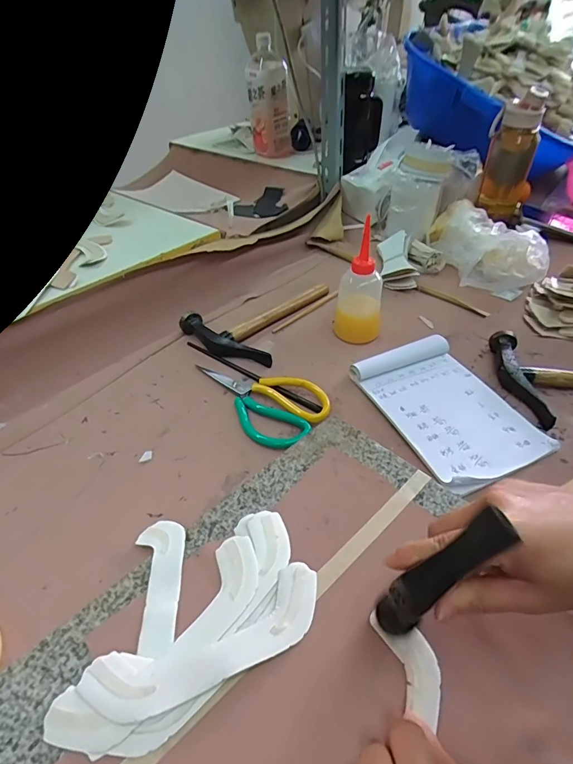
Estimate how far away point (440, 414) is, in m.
0.480
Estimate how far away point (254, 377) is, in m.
0.551
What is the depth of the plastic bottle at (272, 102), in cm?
96.7
